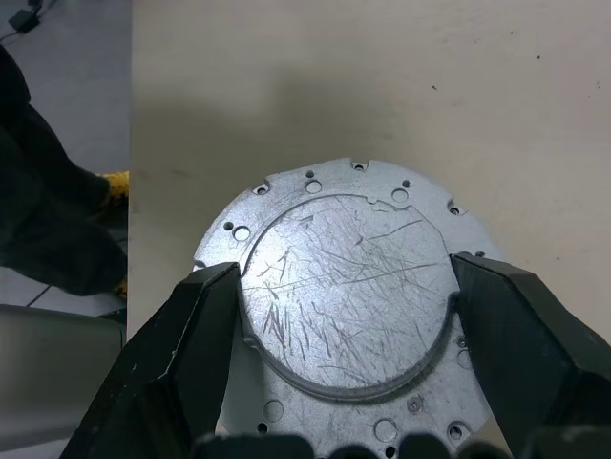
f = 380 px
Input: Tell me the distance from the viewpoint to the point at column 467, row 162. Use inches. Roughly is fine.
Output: 6 inches
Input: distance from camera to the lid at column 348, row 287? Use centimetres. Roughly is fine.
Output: 10 centimetres
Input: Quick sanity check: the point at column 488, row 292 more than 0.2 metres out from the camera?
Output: No
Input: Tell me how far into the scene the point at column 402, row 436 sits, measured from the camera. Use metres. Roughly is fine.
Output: 0.08 metres
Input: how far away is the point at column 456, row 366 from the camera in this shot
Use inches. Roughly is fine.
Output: 3 inches
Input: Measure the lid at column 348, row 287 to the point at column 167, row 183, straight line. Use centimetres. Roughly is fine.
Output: 11 centimetres
